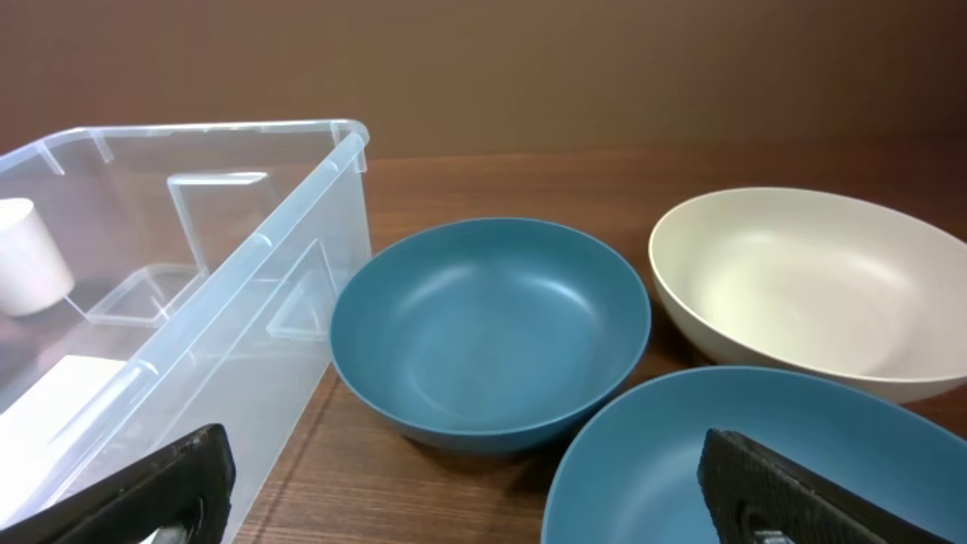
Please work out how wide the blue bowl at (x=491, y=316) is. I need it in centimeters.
Somewhere near 19.0 cm.
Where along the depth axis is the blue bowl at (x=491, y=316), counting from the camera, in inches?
14.5 in.
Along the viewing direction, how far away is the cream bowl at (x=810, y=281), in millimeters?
It's 369 mm away.
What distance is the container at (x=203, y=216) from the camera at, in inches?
The container at (x=203, y=216) sits about 16.0 in away.
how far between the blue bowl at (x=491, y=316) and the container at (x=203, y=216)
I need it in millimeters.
256 mm
